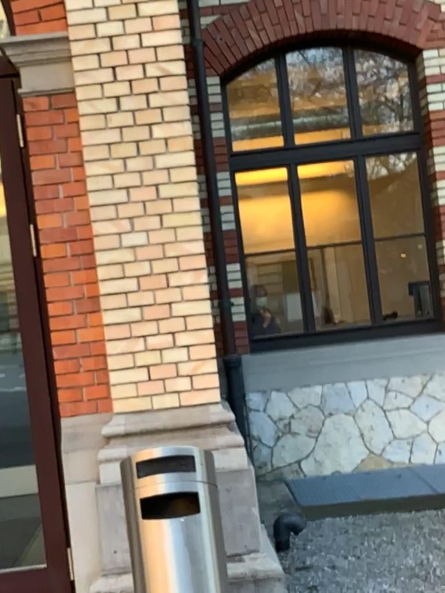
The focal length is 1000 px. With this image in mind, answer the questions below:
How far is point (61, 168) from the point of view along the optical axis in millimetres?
4771

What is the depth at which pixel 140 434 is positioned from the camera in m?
4.60

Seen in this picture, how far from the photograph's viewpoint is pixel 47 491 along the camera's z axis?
4946mm

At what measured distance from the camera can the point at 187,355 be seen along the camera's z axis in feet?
15.3

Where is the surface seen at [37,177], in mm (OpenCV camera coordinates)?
(-897, -577, 4839)

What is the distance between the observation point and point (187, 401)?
15.3ft

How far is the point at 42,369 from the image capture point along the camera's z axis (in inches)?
193

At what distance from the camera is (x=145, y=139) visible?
15.2ft

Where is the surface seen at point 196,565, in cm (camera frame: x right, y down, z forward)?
(-10, 105, 387)

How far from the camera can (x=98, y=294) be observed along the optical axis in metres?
4.69

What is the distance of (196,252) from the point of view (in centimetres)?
470
